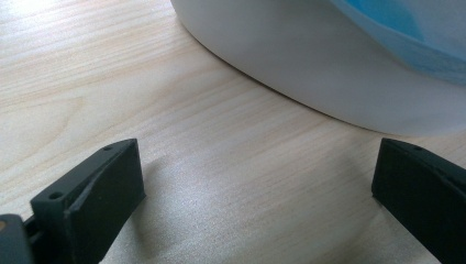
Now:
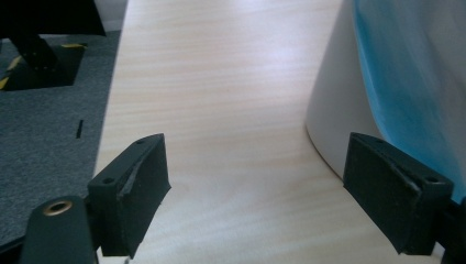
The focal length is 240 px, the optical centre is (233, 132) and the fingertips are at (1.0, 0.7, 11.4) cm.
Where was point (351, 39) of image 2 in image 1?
out of view
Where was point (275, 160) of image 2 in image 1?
[134, 64]
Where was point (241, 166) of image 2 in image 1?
[80, 85]
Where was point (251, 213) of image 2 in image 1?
[98, 144]
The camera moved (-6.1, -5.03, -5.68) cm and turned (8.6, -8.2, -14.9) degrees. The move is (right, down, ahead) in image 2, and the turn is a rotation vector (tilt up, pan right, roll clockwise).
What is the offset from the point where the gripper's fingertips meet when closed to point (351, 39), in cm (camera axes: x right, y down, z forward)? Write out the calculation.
Same point in image 1: out of view, so can't triangulate
Depth by eye ≈ 13.2 cm
Right of the camera = (x - centre x) * depth / focal length = (351 - 233) * 13.2 / 240 = 6.5 cm
Down from the camera = (y - centre y) * depth / focal length = (39 - 132) * 13.2 / 240 = -5.1 cm
Offset = (right, down, depth) - fingertips = (6.5, -5.1, 13.2) - (1.0, 0.7, 11.4) = (5.5, -5.8, 1.8) cm
Would closing now pinch that exact spot? no
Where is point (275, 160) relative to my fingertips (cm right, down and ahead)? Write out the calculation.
Same point in image 1: (134, 64)
Lens distortion: small
Without the rotation = (134, 64) rotated by (-8.6, 8.2, 14.9) degrees = (189, 86)
Disparity in x = 189 - 275 = -86 px
Pixels from centre = 189 - 233 = -44 px
Depth = (focal length * move right - pixels from centre * move ahead) / disparity = (240 * (-6.1) - (-44) * (-5.68)) / (-86) = (-1464 - 249.92) / (-86) = -1713.92 / (-86) = 19.9 cm
Right of the camera = (x - centre x) * depth / focal length = (275 - 233) * 19.9 / 240 = 3.5 cm
Down from the camera = (y - centre y) * depth / focal length = (160 - 132) * 19.9 / 240 = 2.3 cm
Offset = (right, down, depth) - fingertips = (3.5, 2.3, 19.9) - (1.0, 0.7, 11.4) = (2.5, 1.6, 8.5) cm
Would closing now pinch that exact spot? no
